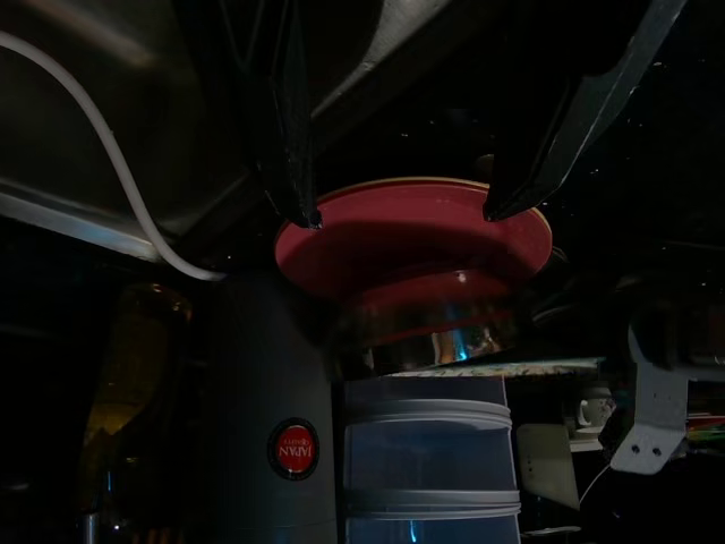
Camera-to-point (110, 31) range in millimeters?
362 mm.

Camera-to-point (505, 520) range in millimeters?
513 mm.

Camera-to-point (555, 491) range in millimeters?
700 mm.

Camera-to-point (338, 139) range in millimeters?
325 mm.

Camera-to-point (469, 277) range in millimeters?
314 mm.

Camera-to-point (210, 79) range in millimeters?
70 mm.

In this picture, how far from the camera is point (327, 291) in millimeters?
399 mm.

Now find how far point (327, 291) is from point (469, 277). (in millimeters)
The distance is about 136 mm.

